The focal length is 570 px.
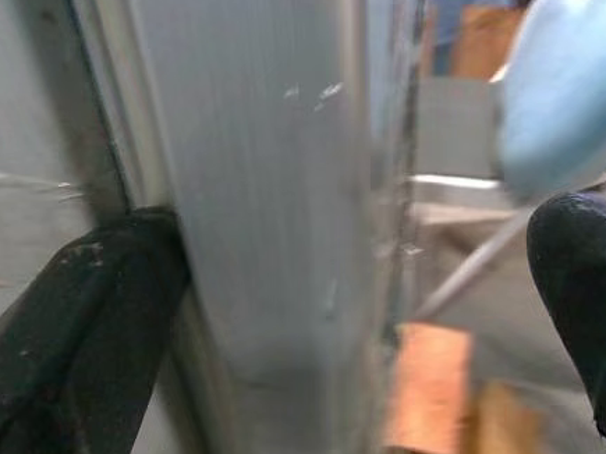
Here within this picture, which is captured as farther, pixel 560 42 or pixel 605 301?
pixel 560 42

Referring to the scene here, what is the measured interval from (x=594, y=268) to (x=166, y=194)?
0.06m

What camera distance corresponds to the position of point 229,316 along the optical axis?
100mm

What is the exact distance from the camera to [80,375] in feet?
0.21

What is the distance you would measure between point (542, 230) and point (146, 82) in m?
0.07

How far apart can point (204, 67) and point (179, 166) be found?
0.051ft

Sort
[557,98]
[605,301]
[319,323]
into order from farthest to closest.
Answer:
[557,98], [319,323], [605,301]

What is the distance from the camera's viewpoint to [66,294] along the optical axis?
71 millimetres

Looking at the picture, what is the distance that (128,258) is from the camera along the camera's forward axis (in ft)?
0.31

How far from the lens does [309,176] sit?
86mm

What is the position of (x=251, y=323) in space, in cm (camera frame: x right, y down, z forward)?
(-0.9, 1.7, 10.0)

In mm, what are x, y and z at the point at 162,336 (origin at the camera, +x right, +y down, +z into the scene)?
(-22, 17, 92)

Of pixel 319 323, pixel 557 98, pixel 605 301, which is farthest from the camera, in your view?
pixel 557 98

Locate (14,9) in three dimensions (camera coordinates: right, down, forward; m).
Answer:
(-0.040, -0.030, 0.079)

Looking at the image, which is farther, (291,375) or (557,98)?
(557,98)

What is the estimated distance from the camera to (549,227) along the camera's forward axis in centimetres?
9.4

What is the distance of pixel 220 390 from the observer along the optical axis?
0.11 meters

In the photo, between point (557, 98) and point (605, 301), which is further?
point (557, 98)

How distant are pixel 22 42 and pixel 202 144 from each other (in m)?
0.03

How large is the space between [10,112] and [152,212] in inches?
0.99

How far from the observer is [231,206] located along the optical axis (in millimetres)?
87

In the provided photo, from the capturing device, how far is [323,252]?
9.5 cm

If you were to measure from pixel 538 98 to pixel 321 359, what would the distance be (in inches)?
29.31
